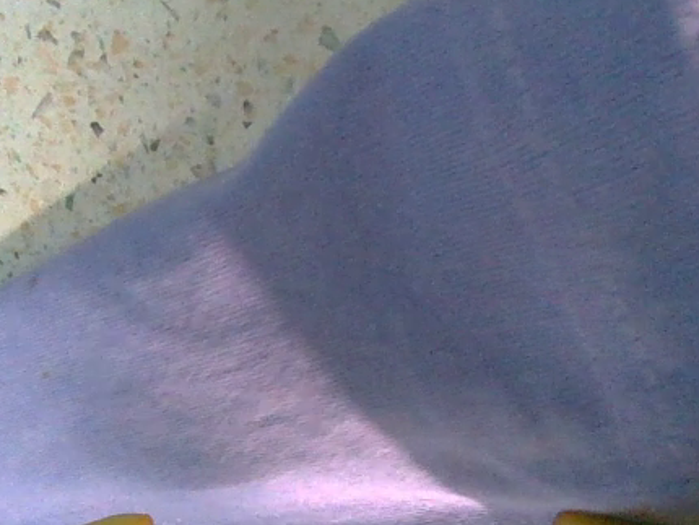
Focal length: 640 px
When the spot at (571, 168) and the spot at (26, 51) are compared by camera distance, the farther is the spot at (26, 51).
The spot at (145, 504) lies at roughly 0.118 m from the camera.
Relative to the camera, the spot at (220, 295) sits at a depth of 0.100 m.
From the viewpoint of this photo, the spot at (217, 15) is 0.095 m away.
